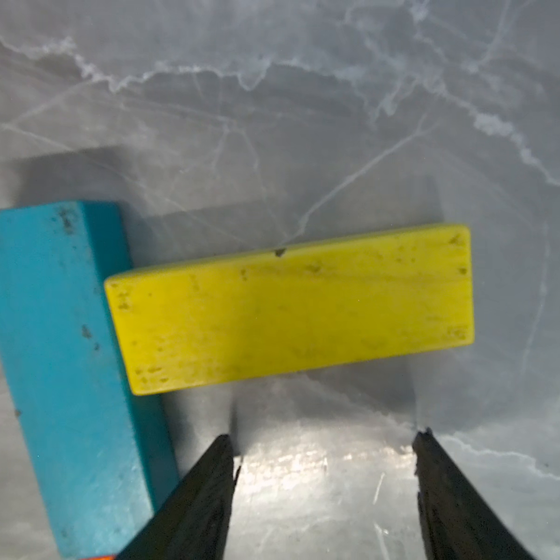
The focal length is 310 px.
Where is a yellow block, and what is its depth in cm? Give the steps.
Position in the image: (219, 319)
Opposite edges: (118, 335), (471, 280)
Apparent size = sqrt((471 - 118)^2 + (335 - 280)^2) = 357 px
Physical size ≈ 9.0 cm
Depth = focal length * physical size / apparent size = 310 * 9.0 / 357 = 7.8 cm
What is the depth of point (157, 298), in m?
0.08
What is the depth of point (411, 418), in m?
0.10
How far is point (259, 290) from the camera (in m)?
0.08
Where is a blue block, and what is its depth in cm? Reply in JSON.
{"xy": [44, 253], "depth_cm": 7.5}
